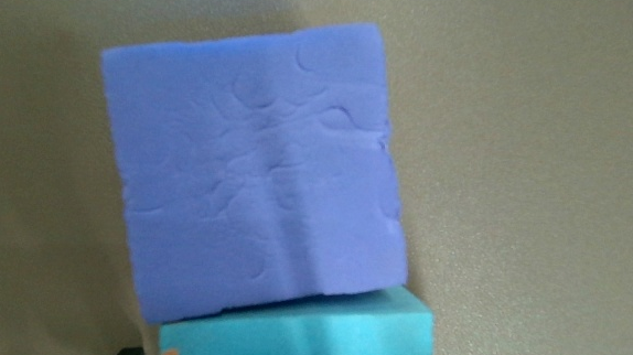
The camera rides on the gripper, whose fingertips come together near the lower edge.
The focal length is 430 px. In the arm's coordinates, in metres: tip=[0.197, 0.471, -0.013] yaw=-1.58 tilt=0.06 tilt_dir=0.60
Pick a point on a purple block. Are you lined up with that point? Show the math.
Purple block: at (258, 168)
Spot straight below the gripper: (272, 352)
Offset right in the picture ≈ 0.004 m
Offset up in the picture ≈ 0.070 m
Picture right, in the arm's axes = (cos(yaw), sin(yaw)) = (cos(-1.58), sin(-1.58)) = (-0.009, -1.000)
Picture up, in the arm's axes = (-sin(yaw), cos(yaw)) = (1.000, -0.009)
Move = offset right × picture right + offset up × picture up = 0.004 × (-0.009, -1.000) + 0.070 × (1.000, -0.009) = (0.070, -0.005) m
Target = tip + move = (0.197, 0.471) + (0.070, -0.005) = (0.267, 0.466) m
Distance to move = √(0.070² + (-0.005)²) = 0.070 m
Lined up (within 0.02 m)? 0.070 ≥ 0.02, so no
